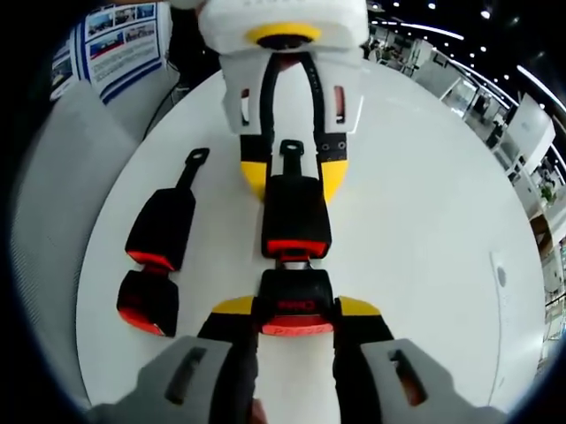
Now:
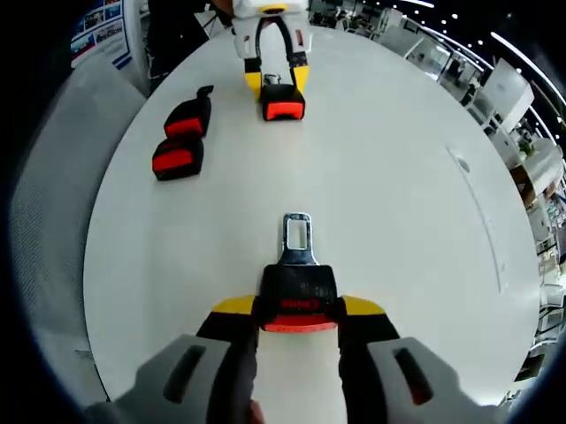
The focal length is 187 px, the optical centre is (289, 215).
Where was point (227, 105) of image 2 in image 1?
[219, 203]
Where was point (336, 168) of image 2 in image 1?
hidden
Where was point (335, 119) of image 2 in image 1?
[371, 251]
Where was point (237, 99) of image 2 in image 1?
[235, 190]
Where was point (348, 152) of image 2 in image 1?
hidden
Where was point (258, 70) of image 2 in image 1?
[263, 159]
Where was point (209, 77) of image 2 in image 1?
[208, 131]
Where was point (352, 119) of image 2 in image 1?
[394, 247]
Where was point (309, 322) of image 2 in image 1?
moved
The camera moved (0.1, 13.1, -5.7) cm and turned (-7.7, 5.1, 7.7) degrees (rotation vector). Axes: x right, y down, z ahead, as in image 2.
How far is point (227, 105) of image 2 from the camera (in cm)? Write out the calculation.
In image 1: (219, 203)
Lens distortion: too large to triangulate
Depth by eye ≈ 22.0 cm
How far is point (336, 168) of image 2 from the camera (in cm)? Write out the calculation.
In image 1: hidden, so can't triangulate
Depth by eye ≈ 18.4 cm
